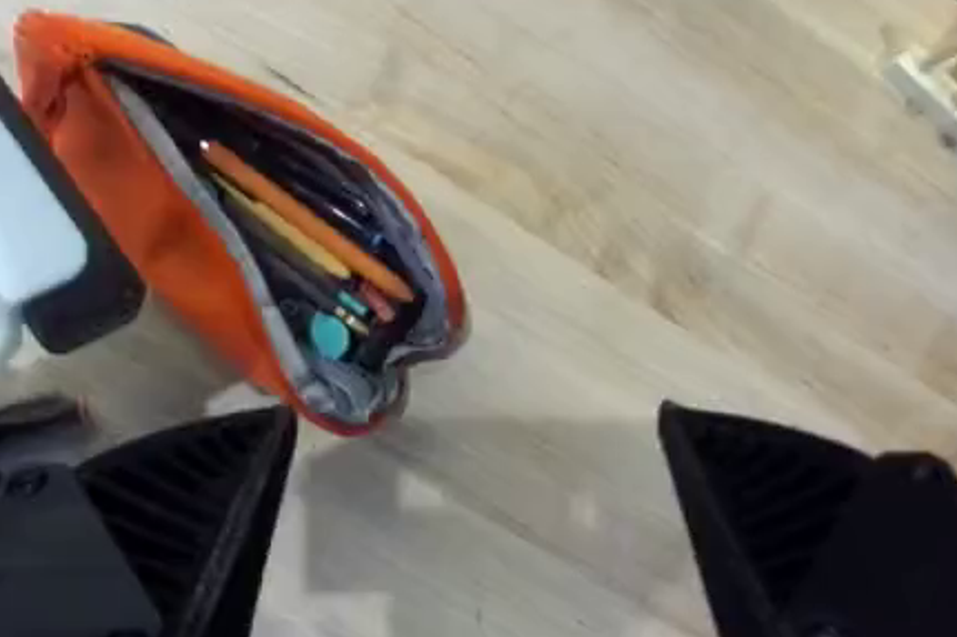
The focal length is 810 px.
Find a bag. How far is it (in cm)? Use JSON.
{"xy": [267, 225], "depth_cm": 37.7}
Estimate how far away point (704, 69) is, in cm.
44.1
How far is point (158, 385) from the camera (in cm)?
39.7
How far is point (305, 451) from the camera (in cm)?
40.2
